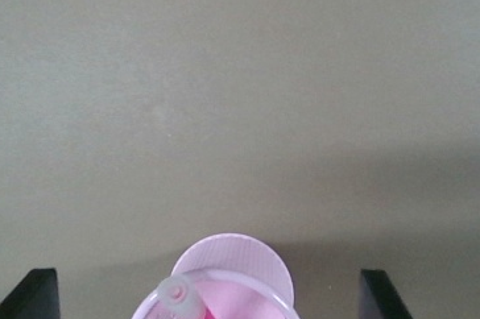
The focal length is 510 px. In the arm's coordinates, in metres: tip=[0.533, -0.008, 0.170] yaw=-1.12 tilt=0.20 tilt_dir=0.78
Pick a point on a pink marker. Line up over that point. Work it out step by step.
Pink marker: at (180, 297)
Going straight down, the gripper lands at: (244, 230)
Error right in the picture ≈ -0.022 m
Error up in the picture ≈ -0.015 m
Picture right, in the arm's axes = (cos(yaw), sin(yaw)) = (cos(-1.12), sin(-1.12)) = (0.436, -0.900)
Picture up, in the arm's axes = (-sin(yaw), cos(yaw)) = (0.900, 0.436)
Move = error right * picture right + error up * picture up = -0.022 * (0.436, -0.900) + (-0.015) * (0.900, 0.436) = (-0.023, 0.013) m
Goal = tip + move = (0.533, -0.008) + (-0.023, 0.013) = (0.510, 0.005) m
Length of the move = sqrt((-0.023)^2 + 0.013^2) = 0.026 m
Lined up before the move (within 0.02 m)? 0.026 >= 0.02, so no
